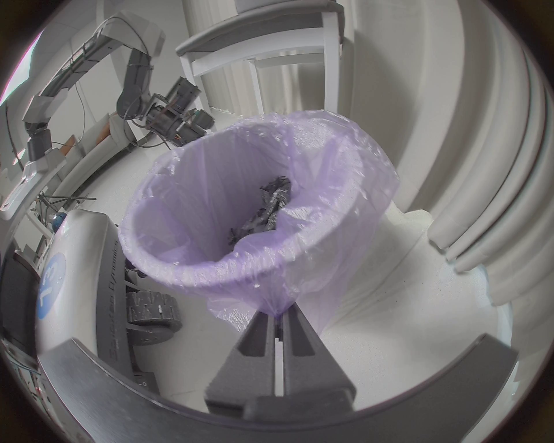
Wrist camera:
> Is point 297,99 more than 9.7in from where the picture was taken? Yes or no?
Yes.
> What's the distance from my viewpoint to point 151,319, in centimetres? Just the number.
16
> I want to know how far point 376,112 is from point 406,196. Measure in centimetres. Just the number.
22
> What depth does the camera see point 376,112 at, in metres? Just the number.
0.27
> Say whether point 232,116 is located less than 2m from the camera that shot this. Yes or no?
Yes.
